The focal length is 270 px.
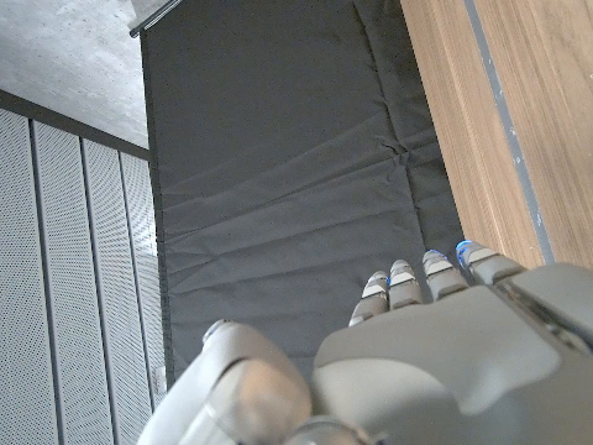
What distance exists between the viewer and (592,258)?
15.0 cm

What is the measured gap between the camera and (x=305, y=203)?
71.4 cm

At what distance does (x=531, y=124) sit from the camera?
187 mm

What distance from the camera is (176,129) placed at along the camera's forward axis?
96.5 centimetres

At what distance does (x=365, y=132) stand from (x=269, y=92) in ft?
1.02

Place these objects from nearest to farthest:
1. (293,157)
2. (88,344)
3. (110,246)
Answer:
(293,157), (88,344), (110,246)

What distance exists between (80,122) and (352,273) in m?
1.68

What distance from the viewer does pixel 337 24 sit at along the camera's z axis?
70.9 cm

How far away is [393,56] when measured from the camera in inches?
24.68

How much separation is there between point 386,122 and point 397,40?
17.8 cm

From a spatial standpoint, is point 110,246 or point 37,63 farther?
point 110,246

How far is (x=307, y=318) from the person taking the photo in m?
0.68

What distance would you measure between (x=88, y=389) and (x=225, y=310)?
1.01 m

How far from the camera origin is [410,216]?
1.903 feet

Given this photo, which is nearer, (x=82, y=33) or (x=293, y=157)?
(x=293, y=157)

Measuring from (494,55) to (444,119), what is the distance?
0.671ft

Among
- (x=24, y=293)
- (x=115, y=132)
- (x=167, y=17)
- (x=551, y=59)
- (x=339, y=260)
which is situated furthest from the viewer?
(x=115, y=132)

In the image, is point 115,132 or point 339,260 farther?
point 115,132

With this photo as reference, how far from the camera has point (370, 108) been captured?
64.3 centimetres

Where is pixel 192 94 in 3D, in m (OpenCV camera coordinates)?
(-0.325, -0.374, 0.952)

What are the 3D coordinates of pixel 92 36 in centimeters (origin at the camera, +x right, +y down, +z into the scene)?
(-74.1, -62.8, 116.0)

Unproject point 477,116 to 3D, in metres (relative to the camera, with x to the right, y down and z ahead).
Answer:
(0.200, -0.108, 0.283)

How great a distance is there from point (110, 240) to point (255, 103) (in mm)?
1232
